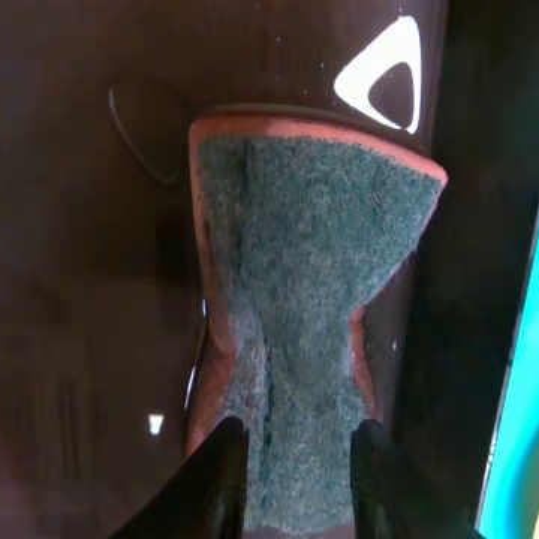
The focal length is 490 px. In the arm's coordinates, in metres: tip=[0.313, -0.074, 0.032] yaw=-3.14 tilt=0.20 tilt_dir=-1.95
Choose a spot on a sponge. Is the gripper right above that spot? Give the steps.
Sponge: pixel (307, 256)
Spot straight below the gripper: (292, 410)
Error right in the picture ≈ 0.003 m
Error up in the picture ≈ 0.035 m
Picture right, in the arm's axes = (cos(yaw), sin(yaw)) = (cos(-3.14), sin(-3.14)) = (-1.000, -0.002)
Picture up, in the arm's axes = (-sin(yaw), cos(yaw)) = (0.002, -1.000)
Move = error right * picture right + error up * picture up = 0.003 * (-1.000, -0.002) + 0.035 * (0.002, -1.000) = (-0.003, -0.035) m
New position = tip + move = (0.313, -0.074) + (-0.003, -0.035) = (0.310, -0.109) m
Distance to move = sqrt((-0.003)^2 + (-0.035)^2) = 0.035 m
Lined up (within 0.02 m)? 0.035 >= 0.02, so no
